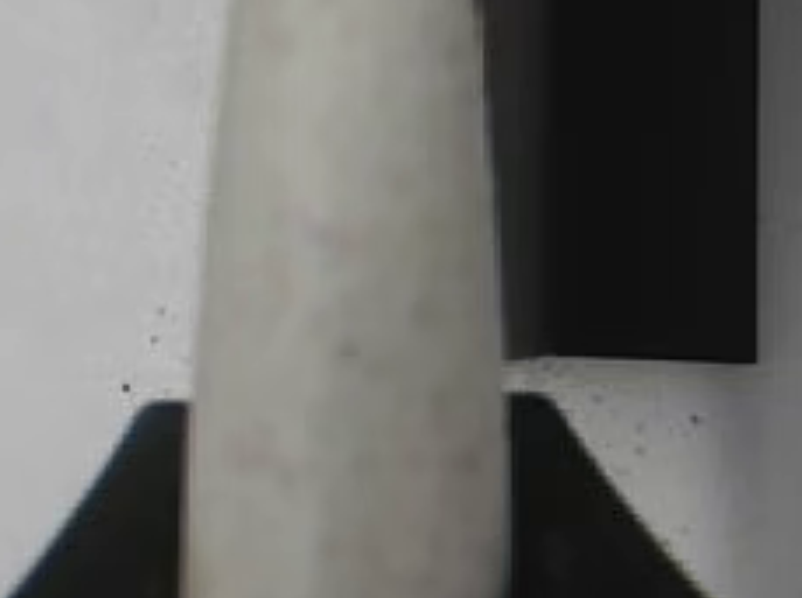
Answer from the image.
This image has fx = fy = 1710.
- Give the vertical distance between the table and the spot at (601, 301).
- 0.000 m
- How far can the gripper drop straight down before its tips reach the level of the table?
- 0.141 m
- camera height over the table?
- 0.262 m
